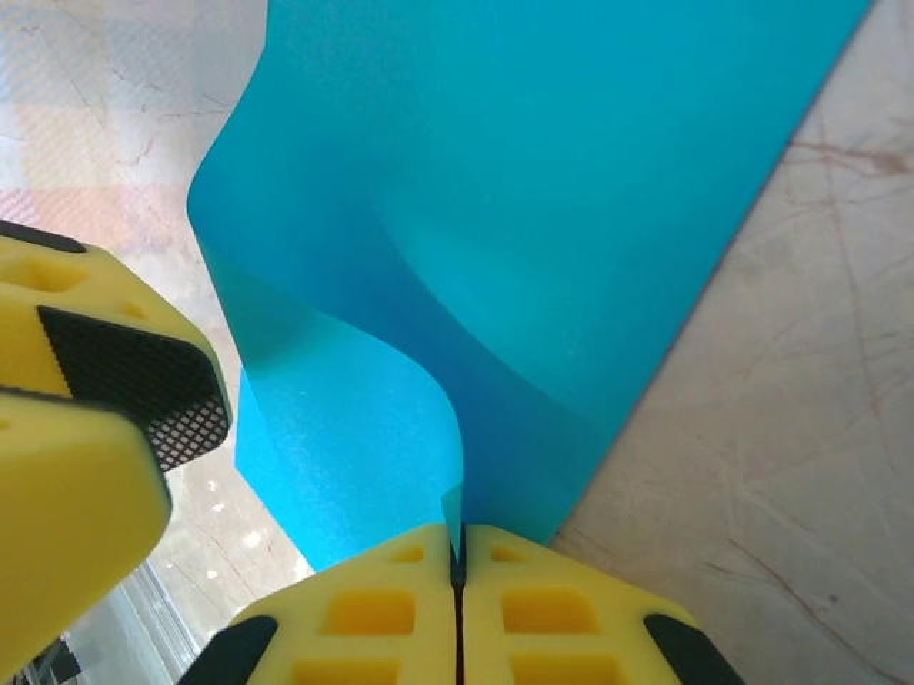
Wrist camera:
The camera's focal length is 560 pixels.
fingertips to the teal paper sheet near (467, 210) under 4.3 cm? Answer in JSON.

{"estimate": false}

